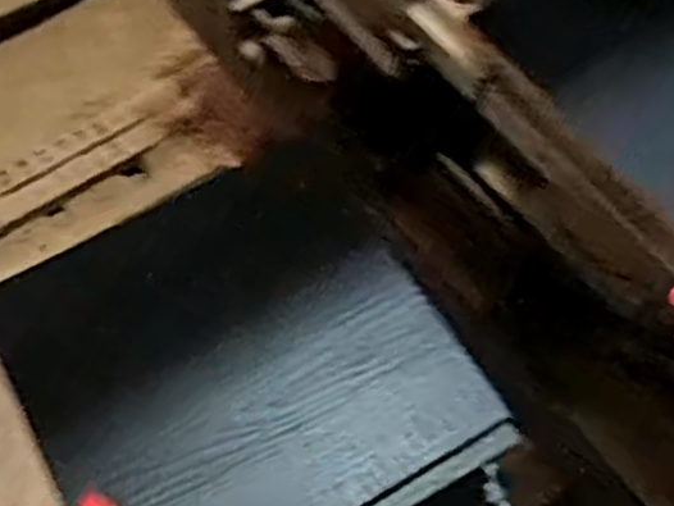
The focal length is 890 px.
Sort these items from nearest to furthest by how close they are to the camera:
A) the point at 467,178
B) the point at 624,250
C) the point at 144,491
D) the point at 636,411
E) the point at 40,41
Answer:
the point at 144,491 → the point at 624,250 → the point at 636,411 → the point at 467,178 → the point at 40,41

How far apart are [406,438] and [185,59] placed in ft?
4.30

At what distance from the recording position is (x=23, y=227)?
1.59 metres

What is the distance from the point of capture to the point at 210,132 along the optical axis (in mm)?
1648

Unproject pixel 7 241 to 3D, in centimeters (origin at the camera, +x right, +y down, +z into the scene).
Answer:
(-58.8, -2.0, 156.4)

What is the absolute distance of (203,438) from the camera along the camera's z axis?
0.59 m

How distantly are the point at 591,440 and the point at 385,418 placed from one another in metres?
0.54

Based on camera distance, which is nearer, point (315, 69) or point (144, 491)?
point (144, 491)

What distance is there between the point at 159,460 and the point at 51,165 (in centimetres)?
116.1

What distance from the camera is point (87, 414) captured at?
0.58 meters

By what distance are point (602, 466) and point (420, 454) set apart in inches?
21.37

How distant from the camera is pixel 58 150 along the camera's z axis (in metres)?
1.62

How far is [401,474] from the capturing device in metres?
0.58

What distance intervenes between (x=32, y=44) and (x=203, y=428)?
5.048ft

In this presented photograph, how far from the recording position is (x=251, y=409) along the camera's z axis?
59.7 centimetres

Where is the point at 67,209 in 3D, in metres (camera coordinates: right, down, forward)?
(-0.505, -0.081, 1.647)

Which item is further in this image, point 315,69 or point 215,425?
point 315,69

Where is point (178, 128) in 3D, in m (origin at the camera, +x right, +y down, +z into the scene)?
(-0.296, -0.232, 1.655)

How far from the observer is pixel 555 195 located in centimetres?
86.1

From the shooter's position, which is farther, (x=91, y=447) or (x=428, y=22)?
(x=428, y=22)

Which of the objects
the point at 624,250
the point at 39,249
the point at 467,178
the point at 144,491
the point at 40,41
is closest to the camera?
the point at 144,491

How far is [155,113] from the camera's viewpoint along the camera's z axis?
5.691ft

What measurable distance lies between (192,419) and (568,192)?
437mm
